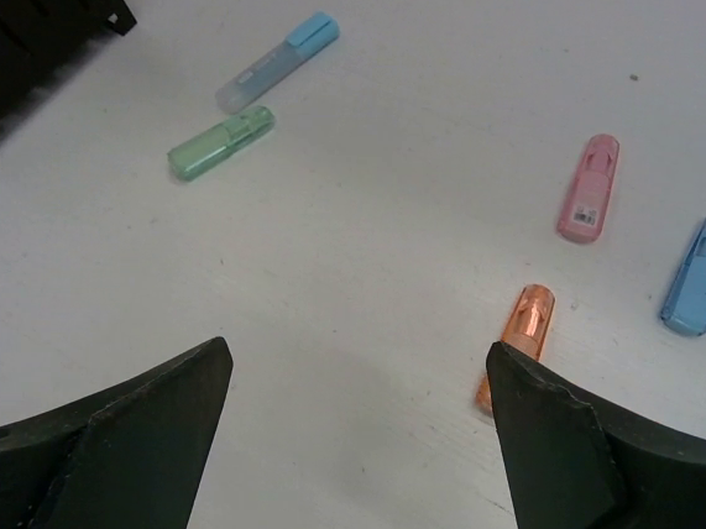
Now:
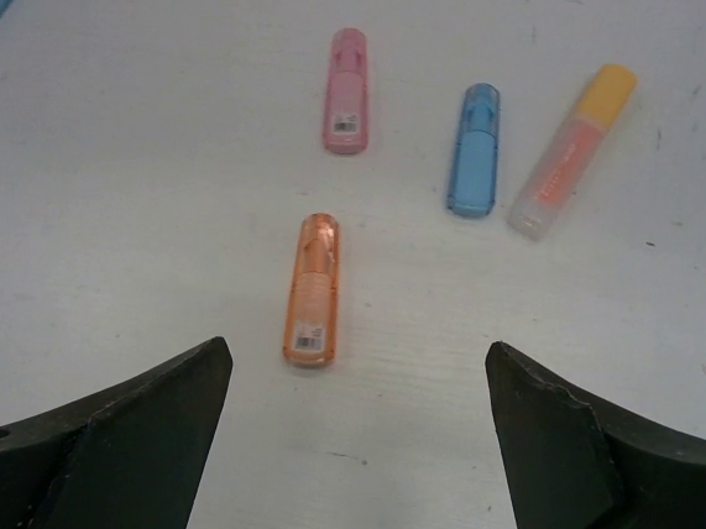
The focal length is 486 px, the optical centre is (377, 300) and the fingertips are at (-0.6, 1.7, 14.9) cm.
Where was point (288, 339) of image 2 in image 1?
[484, 386]
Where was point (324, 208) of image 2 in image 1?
[544, 282]
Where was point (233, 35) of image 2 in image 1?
[498, 113]
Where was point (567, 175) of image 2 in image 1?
out of view
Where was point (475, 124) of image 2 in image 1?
out of view
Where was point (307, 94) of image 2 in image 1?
[552, 180]
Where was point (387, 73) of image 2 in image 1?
[630, 182]
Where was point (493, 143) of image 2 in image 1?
out of view
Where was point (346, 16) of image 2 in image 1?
[603, 123]
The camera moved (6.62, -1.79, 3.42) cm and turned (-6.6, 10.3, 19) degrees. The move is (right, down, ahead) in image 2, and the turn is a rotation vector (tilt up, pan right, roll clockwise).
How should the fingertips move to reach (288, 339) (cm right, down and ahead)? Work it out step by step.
Match in image 1: (484, 386)
Lens distortion: small
Without the rotation = (484, 386) rotated by (6.6, -10.3, -19) degrees = (408, 305)
Parallax in x = 408 − 288 = 120 px
Pixels from centre = 408 − 377 = 31 px
Depth = (focal length × move right − pixels from centre × move ahead) ÷ parallax = (486 × 6.62 − 31 × 3.42) ÷ 120 = (3217.32 − 106.02) ÷ 120 = 3111.3 ÷ 120 = 25.9 cm
Right of the camera = (x − centre x) × depth ÷ focal length = (288 − 377) × 25.9 ÷ 486 = -4.7 cm
Down from the camera = (y − centre y) × depth ÷ focal length = (339 − 300) × 25.9 ÷ 486 = 2.1 cm
Offset = (right, down, depth) − fingertips = (-4.7, 2.1, 25.9) − (-0.6, 1.7, 14.9) = (-4.1, 0.4, 11.0) cm
Between the fingers? no
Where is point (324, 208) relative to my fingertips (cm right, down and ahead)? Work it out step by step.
Match in image 1: (544, 282)
Lens distortion: small
Without the rotation = (544, 282) rotated by (6.6, -10.3, -19) degrees = (431, 190)
Parallax in x = 431 − 324 = 107 px
Pixels from centre = 431 − 377 = 54 px
Depth = (focal length × move right − pixels from centre × move ahead) ÷ parallax = (486 × 6.62 − 54 × 3.42) ÷ 107 = (3217.32 − 184.68) ÷ 107 = 3032.64 ÷ 107 = 28.3 cm
Right of the camera = (x − centre x) × depth ÷ focal length = (324 − 377) × 28.3 ÷ 486 = -3.1 cm
Down from the camera = (y − centre y) × depth ÷ focal length = (208 − 300) × 28.3 ÷ 486 = -5.4 cm
Offset = (right, down, depth) − fingertips = (-3.1, -5.4, 28.3) − (-0.6, 1.7, 14.9) = (-2.5, -7.1, 13.4) cm
Between the fingers? no
